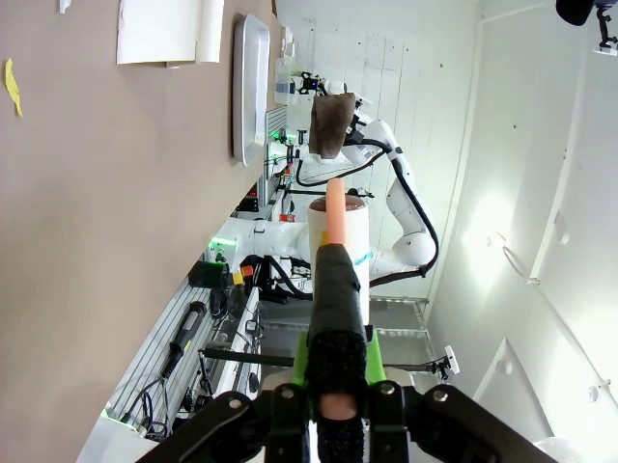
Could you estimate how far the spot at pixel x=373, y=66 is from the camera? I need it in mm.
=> 3411
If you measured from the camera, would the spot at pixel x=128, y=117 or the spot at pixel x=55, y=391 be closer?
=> spot at pixel x=55, y=391
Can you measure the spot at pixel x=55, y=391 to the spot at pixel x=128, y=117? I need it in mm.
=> 288
